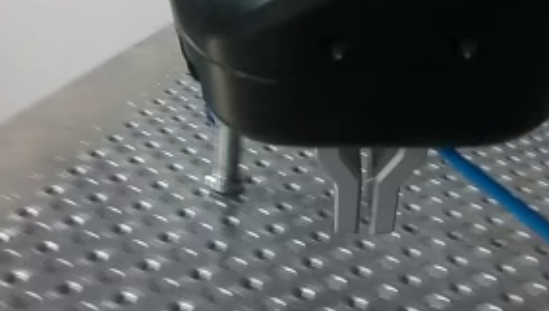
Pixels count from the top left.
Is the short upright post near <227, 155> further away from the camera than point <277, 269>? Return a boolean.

true

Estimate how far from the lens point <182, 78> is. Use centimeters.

42.0cm

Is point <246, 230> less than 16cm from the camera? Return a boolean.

false

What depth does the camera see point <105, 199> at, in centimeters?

26.7cm

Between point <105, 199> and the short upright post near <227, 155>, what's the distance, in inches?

2.2in

